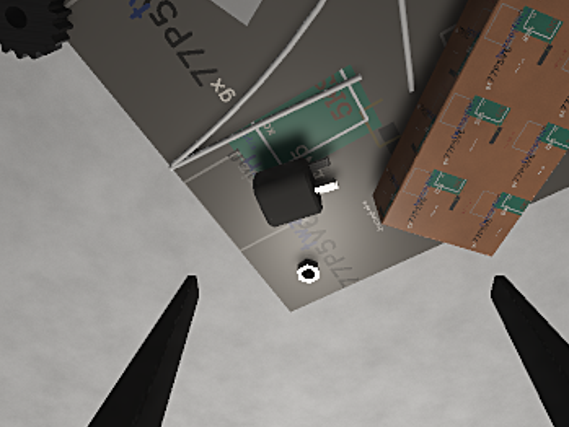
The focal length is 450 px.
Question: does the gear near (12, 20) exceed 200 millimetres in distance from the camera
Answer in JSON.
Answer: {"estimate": true}

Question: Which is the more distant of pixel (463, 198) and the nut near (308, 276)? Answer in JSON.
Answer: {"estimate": "nut near (308, 276)"}

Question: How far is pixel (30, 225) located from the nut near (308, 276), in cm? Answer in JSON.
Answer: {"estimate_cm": 25.6}

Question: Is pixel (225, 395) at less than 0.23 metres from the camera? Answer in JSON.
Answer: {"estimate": false}

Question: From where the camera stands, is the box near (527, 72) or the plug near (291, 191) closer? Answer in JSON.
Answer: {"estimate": "box"}

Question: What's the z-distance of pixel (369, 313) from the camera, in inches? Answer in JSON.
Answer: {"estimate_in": 18.0}

